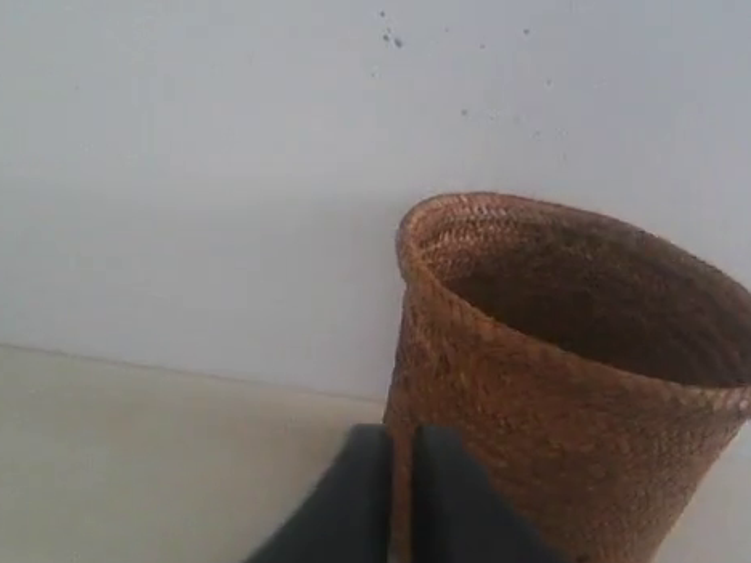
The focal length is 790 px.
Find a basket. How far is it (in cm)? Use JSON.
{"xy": [572, 405], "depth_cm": 41.7}
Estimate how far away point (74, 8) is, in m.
0.542
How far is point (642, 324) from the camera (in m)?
0.615
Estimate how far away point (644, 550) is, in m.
0.512
